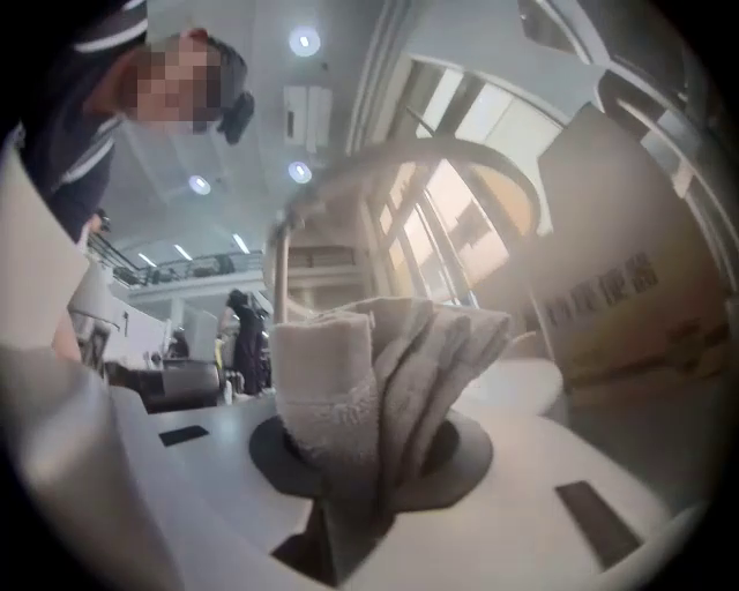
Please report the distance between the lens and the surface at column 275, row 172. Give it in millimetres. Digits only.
4100
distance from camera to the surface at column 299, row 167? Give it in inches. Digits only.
148.9
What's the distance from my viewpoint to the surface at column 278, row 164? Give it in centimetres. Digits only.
390.4
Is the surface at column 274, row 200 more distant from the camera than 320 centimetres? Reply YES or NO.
YES
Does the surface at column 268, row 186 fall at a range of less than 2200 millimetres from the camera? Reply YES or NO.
NO
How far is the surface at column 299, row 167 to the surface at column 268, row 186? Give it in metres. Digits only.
1.455
